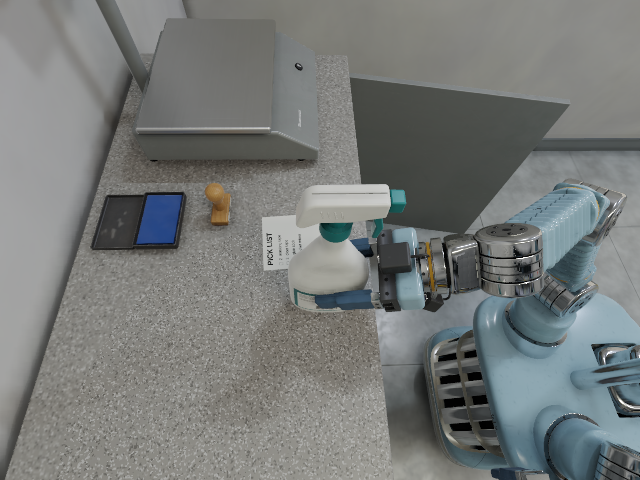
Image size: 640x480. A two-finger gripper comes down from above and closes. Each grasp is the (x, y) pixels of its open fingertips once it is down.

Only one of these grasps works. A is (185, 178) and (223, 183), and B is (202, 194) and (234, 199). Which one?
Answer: B

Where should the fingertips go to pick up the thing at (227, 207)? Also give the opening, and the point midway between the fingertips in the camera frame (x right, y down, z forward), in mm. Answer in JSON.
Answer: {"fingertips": [[202, 198], [232, 198]], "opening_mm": 50, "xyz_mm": [-175, -71, 599]}

